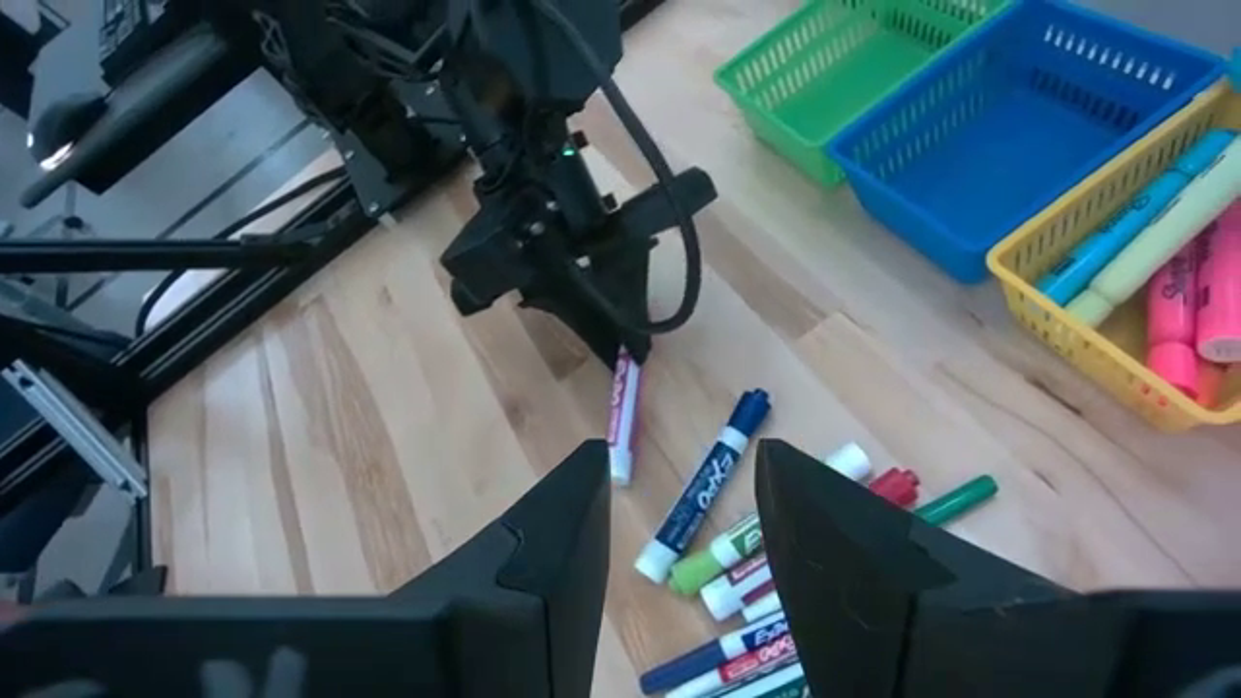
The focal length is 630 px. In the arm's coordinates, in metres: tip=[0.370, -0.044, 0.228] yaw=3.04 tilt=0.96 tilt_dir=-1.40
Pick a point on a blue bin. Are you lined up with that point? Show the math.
Blue bin: at (1050, 88)
Spot straight below the gripper: (827, 635)
Gap right in the image ~ 0.183 m
Gap up in the image ~ 0.294 m
Image right, in the arm's axes = (cos(yaw), sin(yaw)) = (cos(3.04), sin(3.04)) = (-0.995, 0.101)
Image up, in the arm's axes = (-sin(yaw), cos(yaw)) = (-0.101, -0.995)
Move = gap right * image right + gap up * image up = 0.183 * (-0.995, 0.101) + 0.294 * (-0.101, -0.995) = (-0.212, -0.274) m
New position = tip + move = (0.370, -0.044) + (-0.212, -0.274) = (0.158, -0.318) m
Distance to move = sqrt((-0.212)**2 + (-0.274)**2) = 0.346 m
Lined up (within 0.02 m)? 0.346 >= 0.02, so no
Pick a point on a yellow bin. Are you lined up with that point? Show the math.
Yellow bin: at (1106, 349)
Spot straight below the gripper: (827, 635)
Gap right in the image ~ 0.136 m
Gap up in the image ~ 0.096 m
Image right, in the arm's axes = (cos(yaw), sin(yaw)) = (cos(3.04), sin(3.04)) = (-0.995, 0.101)
Image up, in the arm's axes = (-sin(yaw), cos(yaw)) = (-0.101, -0.995)
Move = gap right * image right + gap up * image up = 0.136 * (-0.995, 0.101) + 0.096 * (-0.101, -0.995) = (-0.145, -0.082) m
New position = tip + move = (0.370, -0.044) + (-0.145, -0.082) = (0.225, -0.126) m
Distance to move = sqrt((-0.145)**2 + (-0.082)**2) = 0.167 m
Lined up (within 0.02 m)? 0.167 >= 0.02, so no
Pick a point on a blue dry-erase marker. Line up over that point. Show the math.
Blue dry-erase marker: at (683, 522)
Spot straight below the gripper: (827, 635)
Gap right in the image ~ -0.065 m
Gap up in the image ~ 0.058 m
Image right, in the arm's axes = (cos(yaw), sin(yaw)) = (cos(3.04), sin(3.04)) = (-0.995, 0.101)
Image up, in the arm's axes = (-sin(yaw), cos(yaw)) = (-0.101, -0.995)
Move = gap right * image right + gap up * image up = -0.065 * (-0.995, 0.101) + 0.058 * (-0.101, -0.995) = (0.059, -0.064) m
New position = tip + move = (0.370, -0.044) + (0.059, -0.064) = (0.429, -0.108) m
Distance to move = sqrt(0.059**2 + (-0.064)**2) = 0.087 m
Lined up before moving (within 0.02 m)? 0.087 >= 0.02, so no
